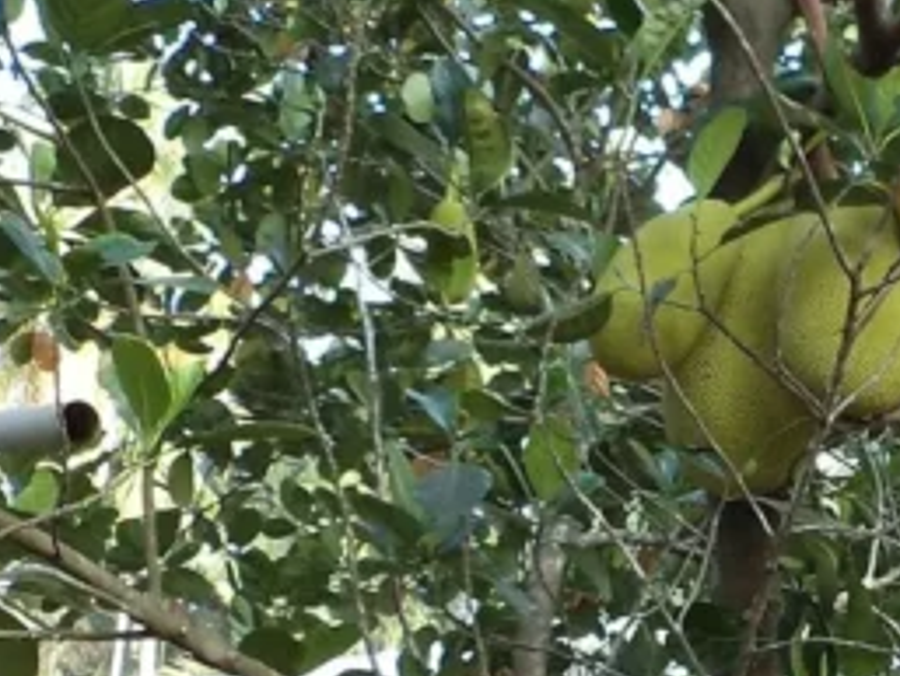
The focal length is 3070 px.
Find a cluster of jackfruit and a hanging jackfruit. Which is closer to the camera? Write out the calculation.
Cluster of jackfruit: at (859, 299), depth: about 310.9 cm
Hanging jackfruit: at (744, 369), depth: about 345.5 cm
Depths: 310.9 < 345.5
Closer to the camera: cluster of jackfruit
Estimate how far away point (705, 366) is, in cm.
347.3
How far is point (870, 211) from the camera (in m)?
3.369
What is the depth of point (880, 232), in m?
3.292
